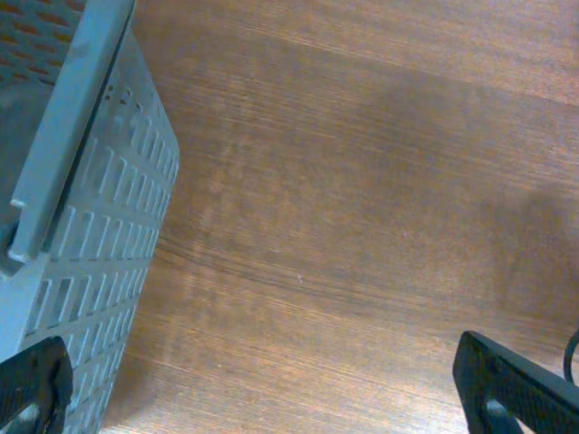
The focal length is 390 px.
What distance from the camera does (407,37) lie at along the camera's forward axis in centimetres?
44.9

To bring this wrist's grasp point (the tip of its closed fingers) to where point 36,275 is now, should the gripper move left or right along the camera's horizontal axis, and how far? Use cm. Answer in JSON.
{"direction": "left", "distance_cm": 9.6}

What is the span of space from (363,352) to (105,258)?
0.891 feet

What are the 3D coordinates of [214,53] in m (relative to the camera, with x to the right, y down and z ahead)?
(-0.087, -0.187, 0.443)

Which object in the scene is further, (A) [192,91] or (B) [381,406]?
(A) [192,91]

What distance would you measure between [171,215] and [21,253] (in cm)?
28.4

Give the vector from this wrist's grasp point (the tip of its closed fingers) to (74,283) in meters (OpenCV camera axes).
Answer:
(-0.111, 0.003, 0.112)

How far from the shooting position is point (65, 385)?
0.300 ft

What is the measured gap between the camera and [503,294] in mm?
413

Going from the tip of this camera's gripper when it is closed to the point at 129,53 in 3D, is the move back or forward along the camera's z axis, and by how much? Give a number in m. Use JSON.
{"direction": "forward", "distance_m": 0.117}

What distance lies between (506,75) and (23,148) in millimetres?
532

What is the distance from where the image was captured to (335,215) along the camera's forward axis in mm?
420

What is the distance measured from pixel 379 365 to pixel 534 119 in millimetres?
313

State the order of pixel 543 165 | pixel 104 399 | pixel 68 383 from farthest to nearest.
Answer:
1. pixel 543 165
2. pixel 104 399
3. pixel 68 383

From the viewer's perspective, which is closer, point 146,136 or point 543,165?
point 146,136

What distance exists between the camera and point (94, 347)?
28.0 centimetres

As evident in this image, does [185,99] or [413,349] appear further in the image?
[185,99]

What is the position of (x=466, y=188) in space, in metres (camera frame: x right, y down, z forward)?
(0.187, -0.030, 0.427)

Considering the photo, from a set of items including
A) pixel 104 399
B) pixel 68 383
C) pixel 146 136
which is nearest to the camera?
pixel 68 383

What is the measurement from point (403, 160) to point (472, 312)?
0.172m

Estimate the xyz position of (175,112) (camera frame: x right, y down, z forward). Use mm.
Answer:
(-128, -117, 432)

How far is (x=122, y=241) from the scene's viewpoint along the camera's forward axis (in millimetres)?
282

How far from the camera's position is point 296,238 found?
0.416 metres

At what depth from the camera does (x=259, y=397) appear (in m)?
0.394

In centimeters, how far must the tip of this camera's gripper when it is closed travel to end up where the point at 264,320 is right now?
31.9

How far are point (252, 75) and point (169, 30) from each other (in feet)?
0.370

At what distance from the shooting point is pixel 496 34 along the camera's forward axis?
1.478 ft
